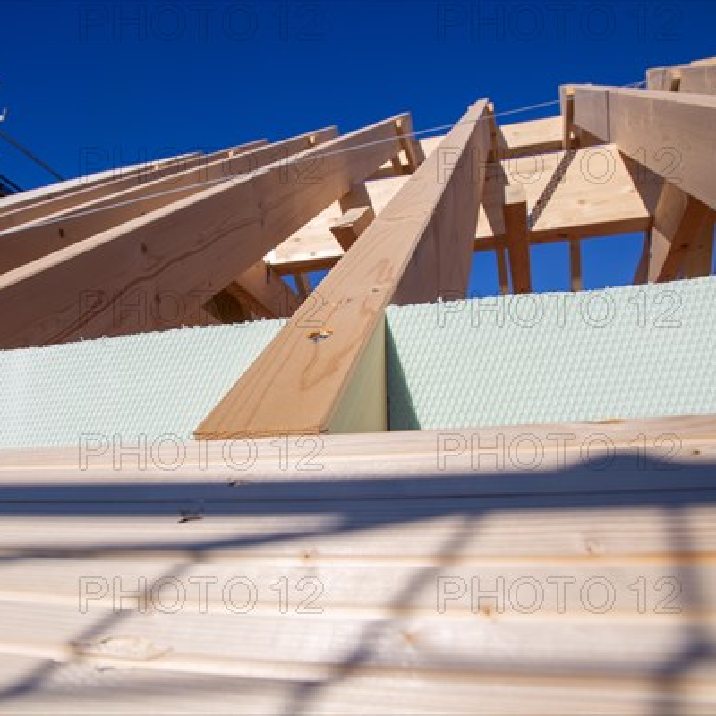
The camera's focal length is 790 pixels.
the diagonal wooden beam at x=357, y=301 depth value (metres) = 1.53
